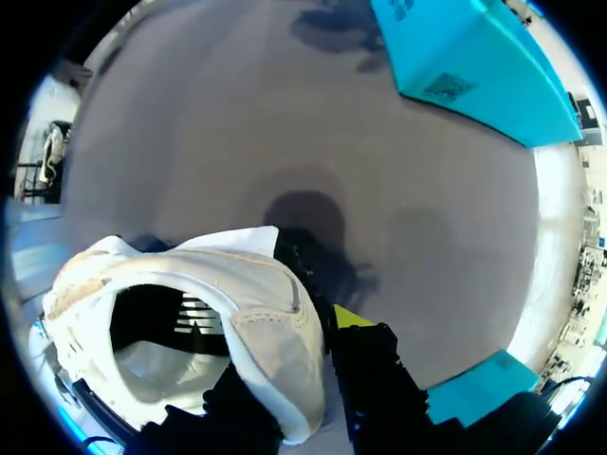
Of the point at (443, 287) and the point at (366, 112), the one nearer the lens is the point at (366, 112).
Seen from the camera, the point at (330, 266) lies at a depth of 18 cm.
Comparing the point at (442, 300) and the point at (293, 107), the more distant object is the point at (442, 300).
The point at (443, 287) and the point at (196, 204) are 27 cm apart.
